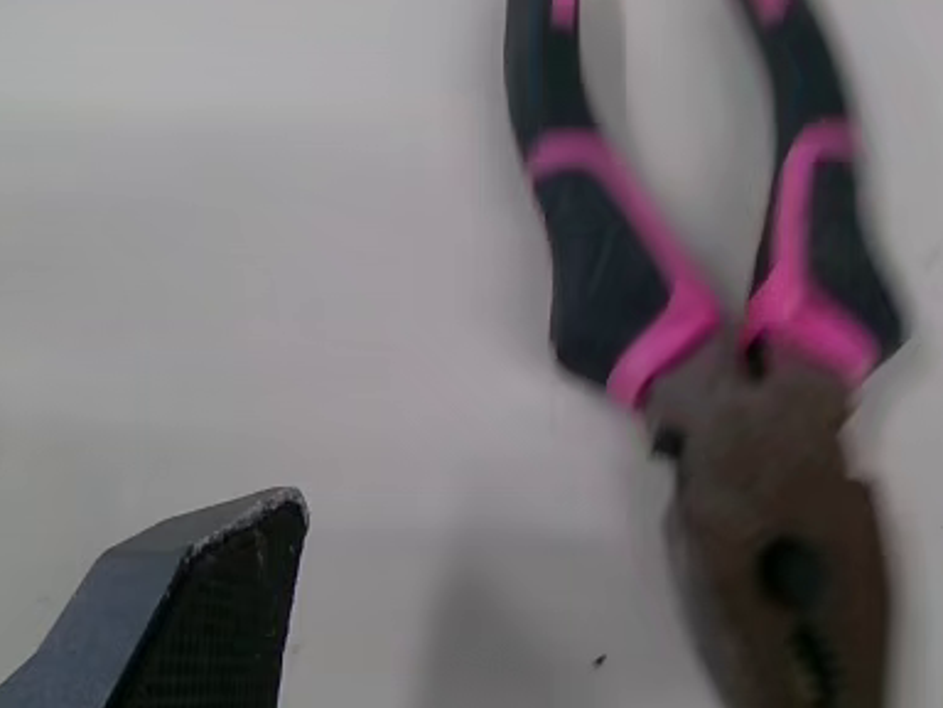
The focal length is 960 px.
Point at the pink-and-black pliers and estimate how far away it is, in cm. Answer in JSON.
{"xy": [774, 537], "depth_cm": 10.7}
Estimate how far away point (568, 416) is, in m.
0.127
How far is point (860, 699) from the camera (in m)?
0.100
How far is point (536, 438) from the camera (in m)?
0.126
